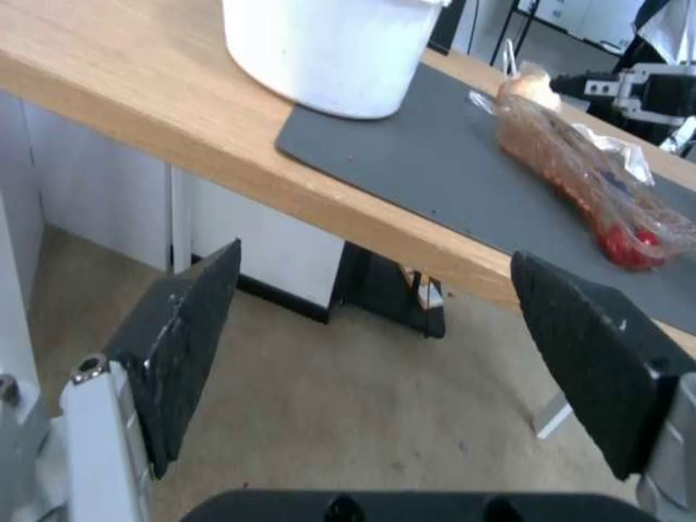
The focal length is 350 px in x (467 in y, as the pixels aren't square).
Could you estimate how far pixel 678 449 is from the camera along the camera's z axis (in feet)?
0.22

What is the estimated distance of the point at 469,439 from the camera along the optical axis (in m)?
1.05

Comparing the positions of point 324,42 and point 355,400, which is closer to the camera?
point 324,42

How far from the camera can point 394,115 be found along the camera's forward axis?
1.186 ft

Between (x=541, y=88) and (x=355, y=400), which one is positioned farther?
(x=355, y=400)

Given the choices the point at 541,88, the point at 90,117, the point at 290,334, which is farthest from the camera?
the point at 290,334

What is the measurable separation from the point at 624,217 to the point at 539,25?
2.68m

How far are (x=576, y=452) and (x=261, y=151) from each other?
134.3 centimetres

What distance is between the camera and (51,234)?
1.06 metres

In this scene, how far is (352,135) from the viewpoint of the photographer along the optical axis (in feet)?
0.98

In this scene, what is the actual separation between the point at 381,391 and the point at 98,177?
934 mm

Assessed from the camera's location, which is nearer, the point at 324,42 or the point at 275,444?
the point at 324,42

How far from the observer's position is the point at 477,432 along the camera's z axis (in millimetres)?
1082

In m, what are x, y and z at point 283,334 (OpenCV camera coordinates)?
(-0.197, 0.170, 1.086)

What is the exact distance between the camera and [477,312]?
57.41 inches

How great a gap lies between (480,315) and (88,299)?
1.35 metres

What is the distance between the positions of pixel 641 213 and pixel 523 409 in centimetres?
104.5

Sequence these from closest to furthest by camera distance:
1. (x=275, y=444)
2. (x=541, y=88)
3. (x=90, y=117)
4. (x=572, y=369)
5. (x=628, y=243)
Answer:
(x=572, y=369)
(x=90, y=117)
(x=628, y=243)
(x=541, y=88)
(x=275, y=444)

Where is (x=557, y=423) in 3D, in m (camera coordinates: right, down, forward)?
(0.685, 0.398, 1.144)

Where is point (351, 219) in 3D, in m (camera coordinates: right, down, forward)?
(0.002, -0.021, 0.239)

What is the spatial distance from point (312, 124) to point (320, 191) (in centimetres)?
7.4

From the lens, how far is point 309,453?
0.87 metres

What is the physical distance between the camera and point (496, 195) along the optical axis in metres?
0.32
